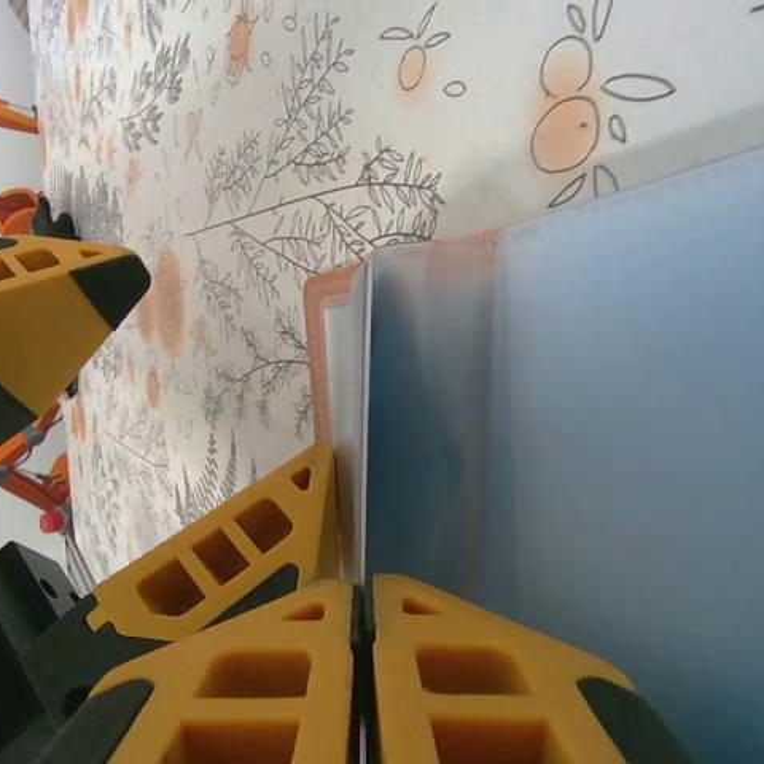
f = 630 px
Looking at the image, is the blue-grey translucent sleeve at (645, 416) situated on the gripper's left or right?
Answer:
Right.
